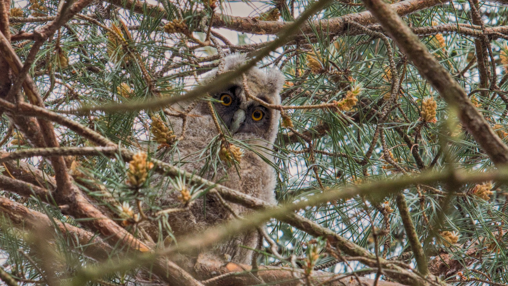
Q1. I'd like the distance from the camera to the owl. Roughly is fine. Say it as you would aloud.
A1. eight hundred twenty-seven millimetres

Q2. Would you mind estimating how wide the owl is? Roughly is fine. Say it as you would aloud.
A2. one hundred nineteen millimetres

